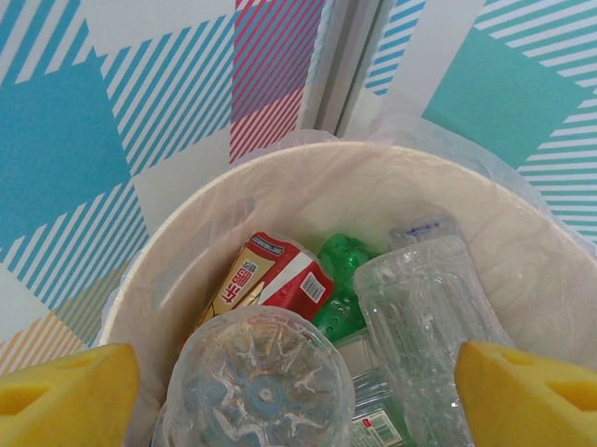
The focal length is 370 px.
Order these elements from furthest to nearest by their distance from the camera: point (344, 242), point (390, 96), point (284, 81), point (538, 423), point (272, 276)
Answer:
point (390, 96) → point (284, 81) → point (344, 242) → point (272, 276) → point (538, 423)

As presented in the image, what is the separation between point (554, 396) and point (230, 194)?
16.9 cm

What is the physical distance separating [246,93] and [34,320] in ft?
0.743

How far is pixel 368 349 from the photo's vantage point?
0.728 feet

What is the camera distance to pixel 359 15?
0.280m

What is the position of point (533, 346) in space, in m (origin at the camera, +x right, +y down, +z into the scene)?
(0.154, 0.081, 0.241)

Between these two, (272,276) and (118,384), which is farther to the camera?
(272,276)

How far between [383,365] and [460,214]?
0.116m

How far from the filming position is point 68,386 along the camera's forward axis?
0.067m

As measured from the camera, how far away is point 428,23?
27.3cm

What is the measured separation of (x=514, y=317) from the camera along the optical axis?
25.1 cm

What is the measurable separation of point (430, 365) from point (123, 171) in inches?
8.28

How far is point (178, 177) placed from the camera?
28.2 cm

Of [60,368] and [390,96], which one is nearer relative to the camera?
[60,368]

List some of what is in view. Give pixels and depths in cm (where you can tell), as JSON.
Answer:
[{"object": "crushed clear bottle", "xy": [425, 318]}, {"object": "green bottle", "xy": [344, 280], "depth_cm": 26.0}, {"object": "red-and-gold labelled bottle", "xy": [271, 280], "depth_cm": 21.8}]

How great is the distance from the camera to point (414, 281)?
0.185 meters

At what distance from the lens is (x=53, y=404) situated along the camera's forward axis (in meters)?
0.062

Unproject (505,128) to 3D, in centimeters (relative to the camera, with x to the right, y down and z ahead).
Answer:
(15.6, -7.2, 27.8)
